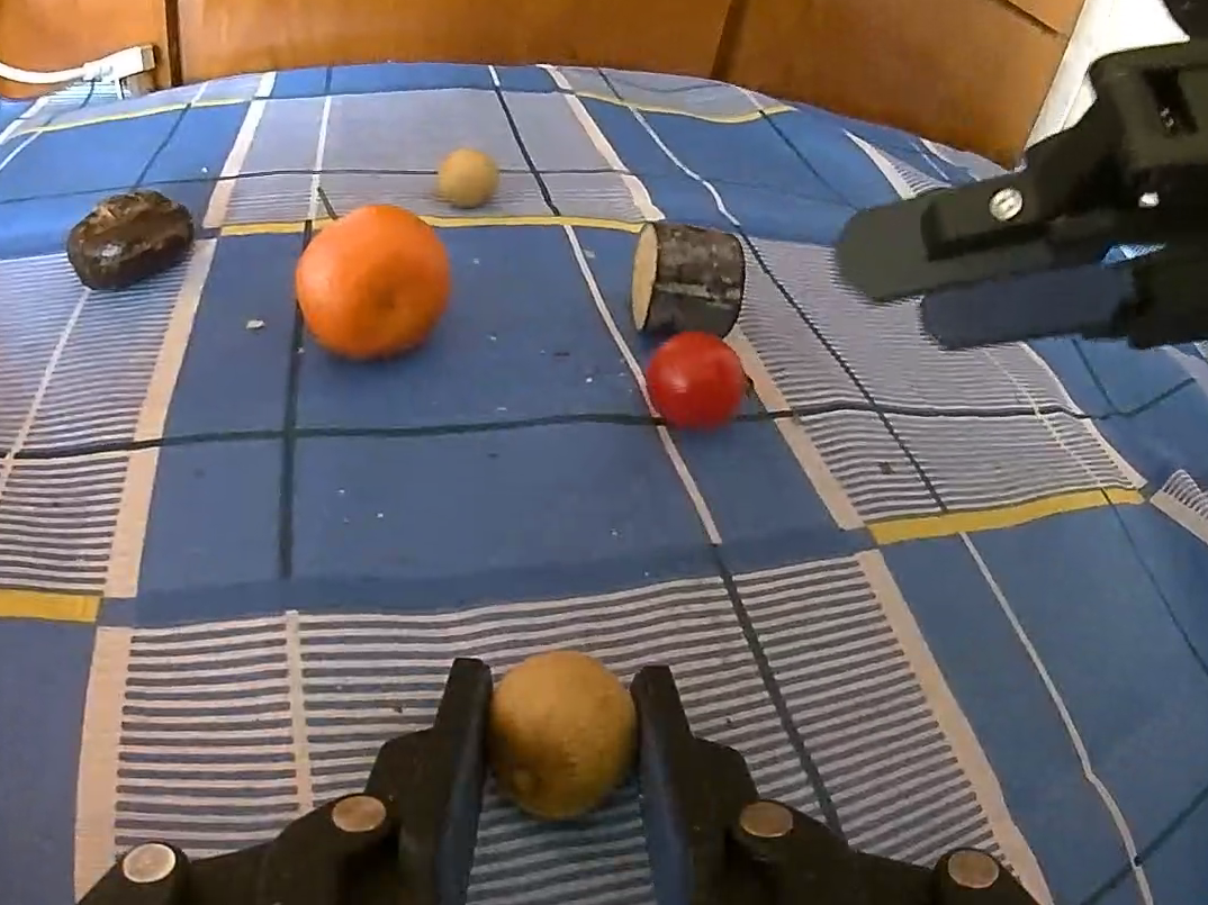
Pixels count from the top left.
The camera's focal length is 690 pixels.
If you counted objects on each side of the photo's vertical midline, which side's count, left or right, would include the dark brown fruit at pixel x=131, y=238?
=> Left.
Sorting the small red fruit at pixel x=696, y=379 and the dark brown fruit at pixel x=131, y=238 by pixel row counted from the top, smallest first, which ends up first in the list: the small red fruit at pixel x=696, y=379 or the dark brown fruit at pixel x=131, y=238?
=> The dark brown fruit.
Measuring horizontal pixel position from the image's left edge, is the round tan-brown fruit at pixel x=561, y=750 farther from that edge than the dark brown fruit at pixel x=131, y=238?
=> Yes.
